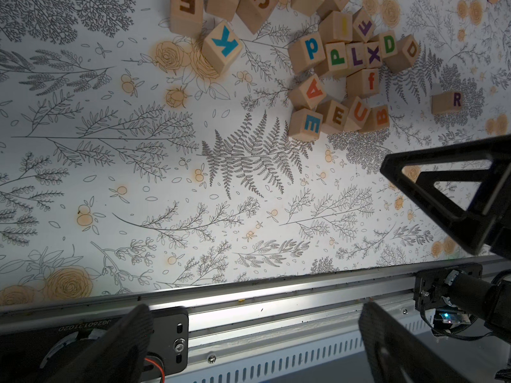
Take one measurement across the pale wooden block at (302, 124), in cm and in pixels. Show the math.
Real span ≈ 3.9 cm
Edges: (290, 121), (320, 129)
Apparent span = sqrt((320 - 290)^2 + (129 - 121)^2) = 31 px
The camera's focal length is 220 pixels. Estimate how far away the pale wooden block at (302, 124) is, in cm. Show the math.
Distance = focal length * real span / apparent span = 220 * 3.9 / 31 = 27.7 cm
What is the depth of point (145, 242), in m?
0.237
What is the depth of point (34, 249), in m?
0.203
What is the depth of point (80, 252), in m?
0.216
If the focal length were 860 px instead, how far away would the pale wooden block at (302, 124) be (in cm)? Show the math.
Distance = focal length * real span / apparent span = 860 * 3.9 / 31 = 108.2 cm
